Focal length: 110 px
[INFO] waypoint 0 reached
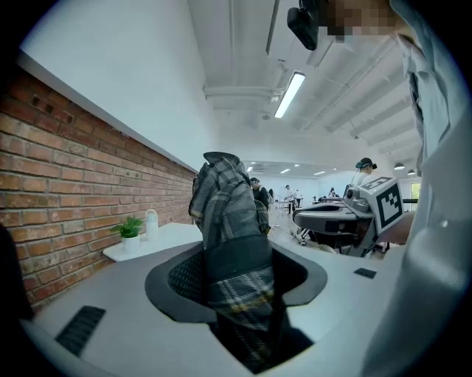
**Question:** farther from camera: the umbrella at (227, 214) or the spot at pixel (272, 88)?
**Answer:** spot at pixel (272, 88)

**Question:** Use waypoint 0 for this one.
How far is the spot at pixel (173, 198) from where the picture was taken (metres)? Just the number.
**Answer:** 1.224

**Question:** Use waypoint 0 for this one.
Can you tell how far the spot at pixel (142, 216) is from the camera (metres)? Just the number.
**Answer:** 0.732

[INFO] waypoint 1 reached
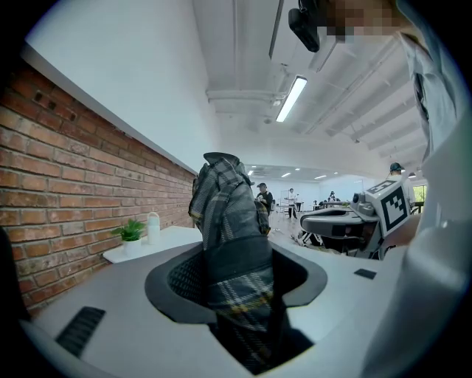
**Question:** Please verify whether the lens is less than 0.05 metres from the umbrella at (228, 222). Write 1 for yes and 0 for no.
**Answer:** 0

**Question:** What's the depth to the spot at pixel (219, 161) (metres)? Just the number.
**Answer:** 0.110

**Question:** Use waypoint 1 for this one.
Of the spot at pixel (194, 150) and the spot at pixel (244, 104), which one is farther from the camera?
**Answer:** spot at pixel (244, 104)

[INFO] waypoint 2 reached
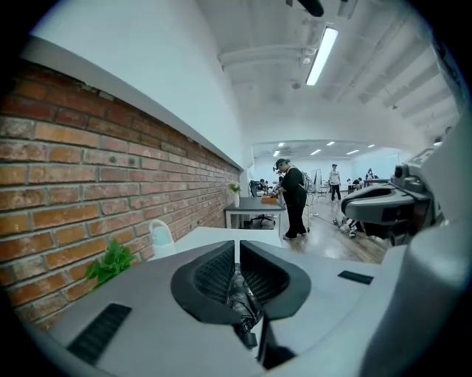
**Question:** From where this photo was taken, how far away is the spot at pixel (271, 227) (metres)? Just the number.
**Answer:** 2.632

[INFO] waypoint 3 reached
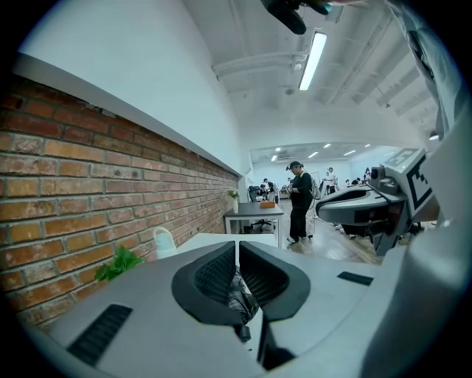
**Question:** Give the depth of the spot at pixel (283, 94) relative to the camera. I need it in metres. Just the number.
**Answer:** 2.193

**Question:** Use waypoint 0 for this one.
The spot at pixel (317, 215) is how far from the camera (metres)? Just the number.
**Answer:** 0.153

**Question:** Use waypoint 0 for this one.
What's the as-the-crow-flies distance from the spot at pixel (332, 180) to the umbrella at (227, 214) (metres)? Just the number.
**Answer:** 6.550

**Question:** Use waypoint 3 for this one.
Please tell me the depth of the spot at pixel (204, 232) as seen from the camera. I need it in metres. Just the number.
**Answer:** 1.019

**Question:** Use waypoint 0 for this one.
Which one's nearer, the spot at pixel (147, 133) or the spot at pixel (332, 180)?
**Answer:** spot at pixel (147, 133)

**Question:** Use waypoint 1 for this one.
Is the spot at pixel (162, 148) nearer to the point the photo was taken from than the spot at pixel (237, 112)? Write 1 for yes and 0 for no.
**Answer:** 1

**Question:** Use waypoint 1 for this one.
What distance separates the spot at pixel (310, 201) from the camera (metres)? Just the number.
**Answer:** 4.849

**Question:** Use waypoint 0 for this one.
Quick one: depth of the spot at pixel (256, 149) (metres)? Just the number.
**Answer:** 3.434

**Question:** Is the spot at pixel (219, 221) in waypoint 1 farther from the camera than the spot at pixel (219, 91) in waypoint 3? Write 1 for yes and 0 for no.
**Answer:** 0

